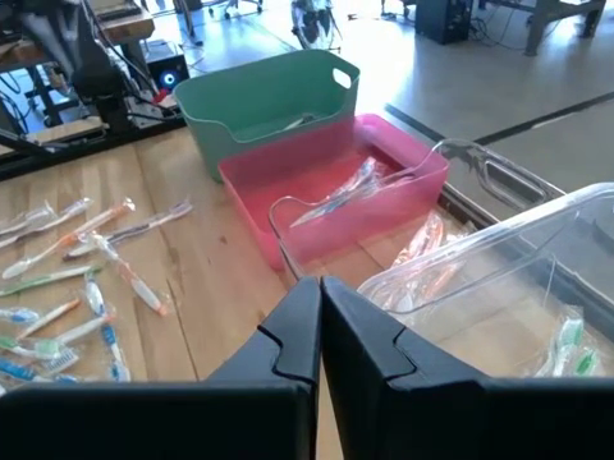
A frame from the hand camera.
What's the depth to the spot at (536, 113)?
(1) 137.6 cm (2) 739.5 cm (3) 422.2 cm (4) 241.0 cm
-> 4
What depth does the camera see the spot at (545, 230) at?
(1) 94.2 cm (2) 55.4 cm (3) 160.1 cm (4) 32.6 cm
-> 4
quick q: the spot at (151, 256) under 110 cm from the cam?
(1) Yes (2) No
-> 1
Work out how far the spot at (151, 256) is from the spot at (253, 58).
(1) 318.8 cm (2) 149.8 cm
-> 1
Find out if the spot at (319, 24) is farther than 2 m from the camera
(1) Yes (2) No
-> 1
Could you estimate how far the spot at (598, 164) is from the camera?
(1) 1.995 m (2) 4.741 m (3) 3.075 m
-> 1
